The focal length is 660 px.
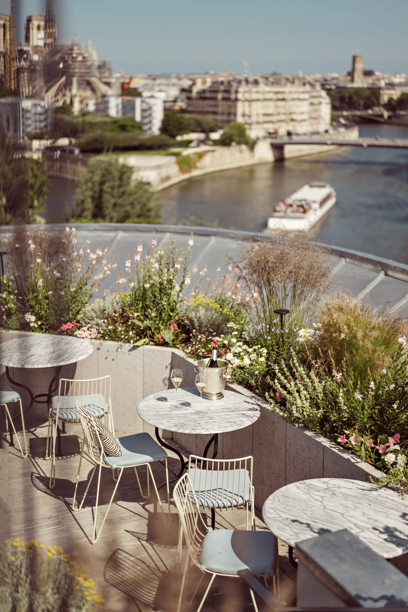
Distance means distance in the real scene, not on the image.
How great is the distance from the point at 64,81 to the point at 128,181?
35.9 m

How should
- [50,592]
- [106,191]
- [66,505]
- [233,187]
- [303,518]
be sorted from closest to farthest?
[50,592] < [303,518] < [66,505] < [106,191] < [233,187]

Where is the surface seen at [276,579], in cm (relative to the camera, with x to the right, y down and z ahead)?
(33, 123, 296)

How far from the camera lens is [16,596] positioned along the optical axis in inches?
81.6

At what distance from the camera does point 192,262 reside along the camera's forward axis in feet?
23.9

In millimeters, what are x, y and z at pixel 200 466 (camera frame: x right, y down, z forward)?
(-23, 1025, 4191)

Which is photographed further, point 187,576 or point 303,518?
point 187,576

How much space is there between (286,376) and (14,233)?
1.86 metres

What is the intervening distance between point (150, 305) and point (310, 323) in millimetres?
1263

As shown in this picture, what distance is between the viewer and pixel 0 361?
4359mm

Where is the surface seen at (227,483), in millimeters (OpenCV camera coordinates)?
(113, 839, 3111)

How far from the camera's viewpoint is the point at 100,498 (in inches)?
155

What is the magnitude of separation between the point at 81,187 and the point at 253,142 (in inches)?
1548

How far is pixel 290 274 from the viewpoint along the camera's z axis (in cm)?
420

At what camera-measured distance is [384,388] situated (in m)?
3.14

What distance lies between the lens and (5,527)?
11.6ft

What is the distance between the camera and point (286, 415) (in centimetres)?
349

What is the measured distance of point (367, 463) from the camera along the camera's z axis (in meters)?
2.97

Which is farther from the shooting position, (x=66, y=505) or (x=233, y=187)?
(x=233, y=187)

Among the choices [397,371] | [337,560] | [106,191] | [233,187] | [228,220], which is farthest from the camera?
[233,187]

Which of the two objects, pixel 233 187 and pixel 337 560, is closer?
pixel 337 560

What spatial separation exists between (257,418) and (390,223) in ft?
150

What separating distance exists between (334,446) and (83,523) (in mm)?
1483
